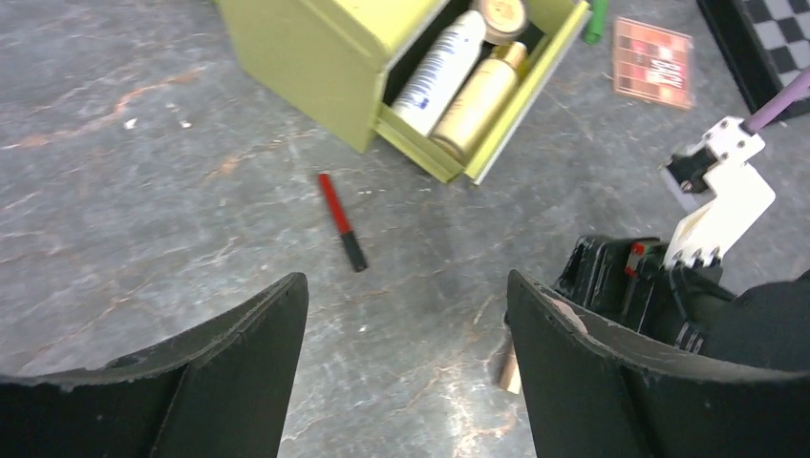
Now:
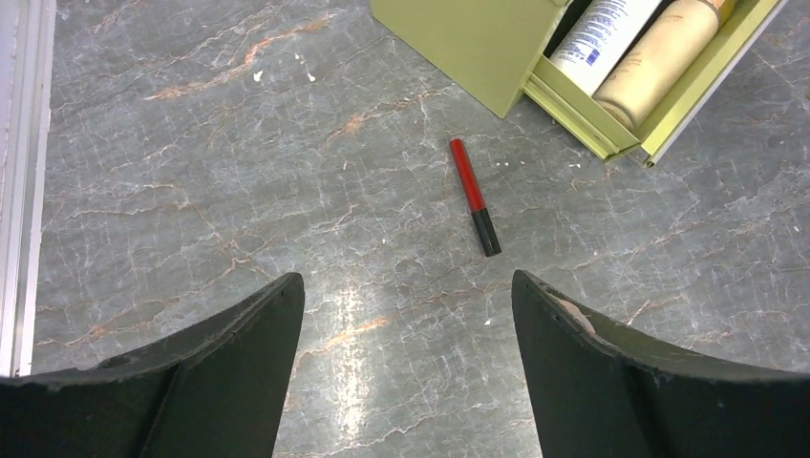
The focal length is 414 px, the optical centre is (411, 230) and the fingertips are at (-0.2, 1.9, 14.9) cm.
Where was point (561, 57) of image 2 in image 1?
[399, 104]
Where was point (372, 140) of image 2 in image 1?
[247, 178]
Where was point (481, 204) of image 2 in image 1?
[348, 228]
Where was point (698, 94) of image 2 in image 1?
[503, 131]
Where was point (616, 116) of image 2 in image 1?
[446, 150]
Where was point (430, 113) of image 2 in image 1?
[299, 152]
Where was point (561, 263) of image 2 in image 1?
[420, 272]
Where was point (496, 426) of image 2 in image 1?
[377, 419]
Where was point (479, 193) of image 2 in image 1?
[346, 218]
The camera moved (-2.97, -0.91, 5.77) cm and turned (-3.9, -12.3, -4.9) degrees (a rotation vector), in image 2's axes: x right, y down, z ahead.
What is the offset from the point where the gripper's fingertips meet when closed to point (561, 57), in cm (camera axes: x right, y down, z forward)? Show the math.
In image 1: (399, 104)
Lens distortion: small
Corrected for the turn = (399, 104) rotated by (3.9, 12.3, 4.9) degrees = (502, 73)
Parallax in x = 502 − 561 = -59 px
Pixels from centre = 502 − 411 = 91 px
Depth = (focal length × move right − pixels from centre × move ahead) / parallax = (414 × (-2.97) − 91 × 5.77) / (-59) = (-1229.58 − 525.07) / (-59) = -1754.65 / (-59) = 29.7 cm
Right of the camera ≈ 10.9 cm
Down from the camera ≈ -12.6 cm
Offset = (right, down, depth) − fingertips = (10.9, -12.6, 29.7) − (-0.2, 1.9, 14.9) = (11.1, -14.5, 14.8) cm
Between the fingers? no
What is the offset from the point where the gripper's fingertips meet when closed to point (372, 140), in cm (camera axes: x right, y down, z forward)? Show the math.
In image 1: (247, 178)
Lens distortion: small
Corrected for the turn = (247, 178) rotated by (3.9, 12.3, 4.9) degrees = (348, 143)
Parallax in x = 348 − 372 = -24 px
Pixels from centre = 348 − 411 = -63 px
Depth = (focal length × move right − pixels from centre × move ahead) / parallax = (414 × (-2.97) − (-63) × 5.77) / (-24) = (-1229.58 − (-363.51)) / (-24) = -866.07 / (-24) = 36.1 cm
Right of the camera = (x − centre x) × depth / focal length = (372 − 411) × 36.1 / 414 = -3.4 cm
Down from the camera = (y − centre y) × depth / focal length = (140 − 230) × 36.1 / 414 = -7.8 cm
Offset = (right, down, depth) − fingertips = (-3.4, -7.8, 36.1) − (-0.2, 1.9, 14.9) = (-3.2, -9.7, 21.2) cm
Between the fingers? no
